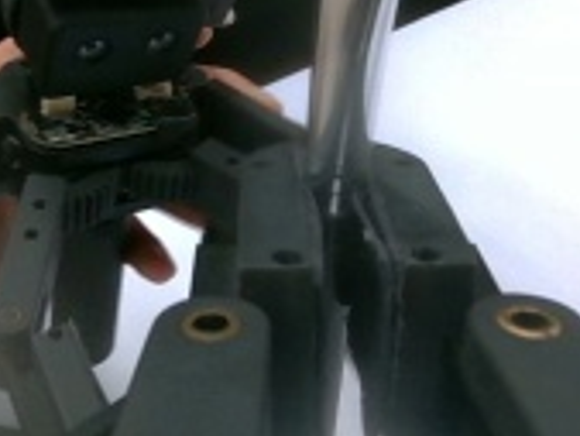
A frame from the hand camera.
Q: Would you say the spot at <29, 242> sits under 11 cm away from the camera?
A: No.
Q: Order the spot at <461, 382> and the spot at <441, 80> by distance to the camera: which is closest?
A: spot at <461, 382>
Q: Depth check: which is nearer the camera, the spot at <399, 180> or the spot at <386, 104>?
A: spot at <399, 180>
